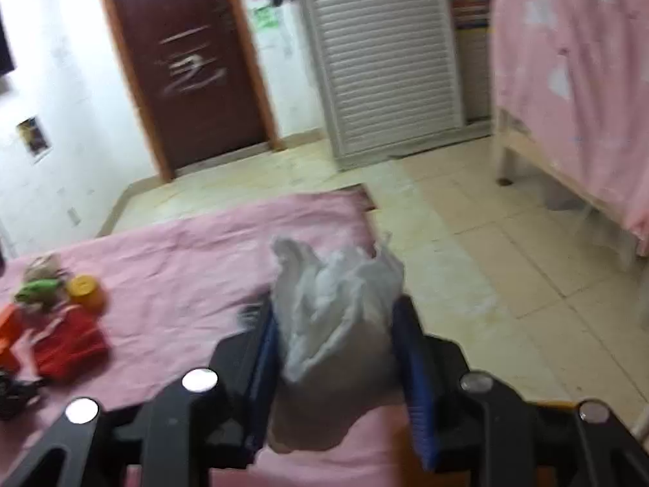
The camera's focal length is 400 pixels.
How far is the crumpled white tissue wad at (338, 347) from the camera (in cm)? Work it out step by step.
Actual span ≈ 2.9 cm
Edge pixels: (279, 345), (392, 349)
Span in the image = √((392 − 279)² + (349 − 345)²) = 113 px
Depth = focal length × actual span / span in the image = 400 × 2.9 / 113 = 10.3 cm
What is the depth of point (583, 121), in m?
1.10
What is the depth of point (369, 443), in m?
0.18
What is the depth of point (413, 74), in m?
2.03
